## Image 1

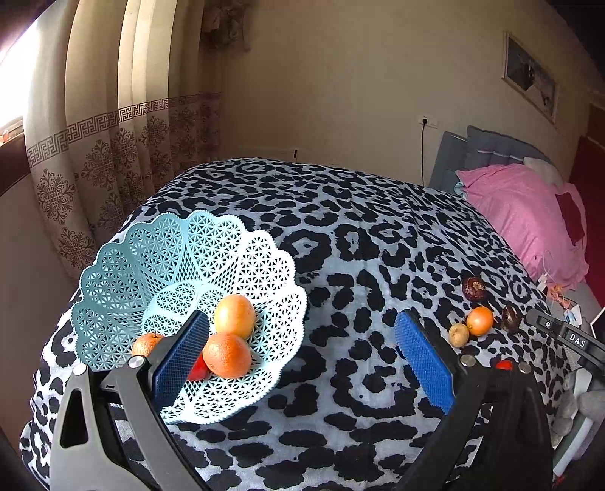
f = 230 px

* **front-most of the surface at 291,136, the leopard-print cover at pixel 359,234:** the leopard-print cover at pixel 359,234
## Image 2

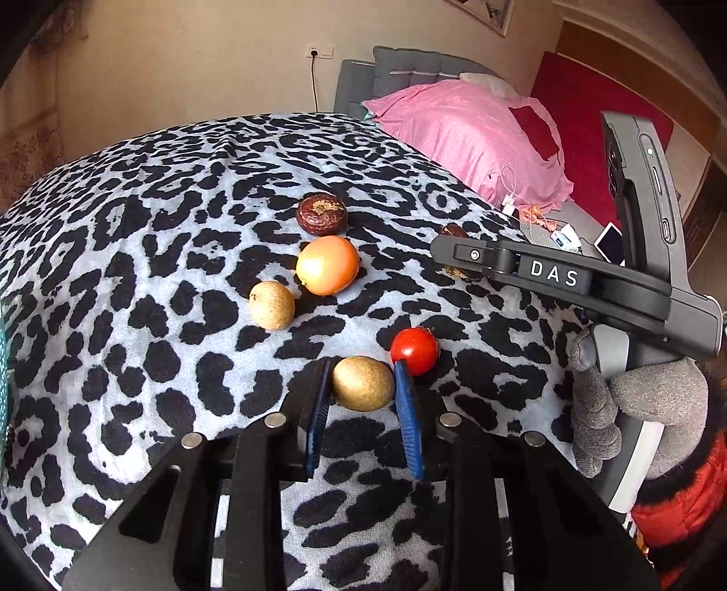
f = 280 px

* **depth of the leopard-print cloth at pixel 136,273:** 15.8 centimeters
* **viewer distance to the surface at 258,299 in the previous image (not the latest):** 22.8 centimeters
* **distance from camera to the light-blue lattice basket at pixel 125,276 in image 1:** 19.8 centimeters
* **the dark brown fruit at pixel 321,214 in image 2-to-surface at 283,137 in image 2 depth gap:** 14.8 centimeters
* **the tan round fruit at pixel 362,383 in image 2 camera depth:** 10.8 centimeters
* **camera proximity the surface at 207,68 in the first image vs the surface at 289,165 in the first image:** the surface at 289,165 in the first image
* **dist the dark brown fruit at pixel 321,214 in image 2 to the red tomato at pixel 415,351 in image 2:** 12.8 centimeters
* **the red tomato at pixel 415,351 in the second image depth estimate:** 14.9 centimeters
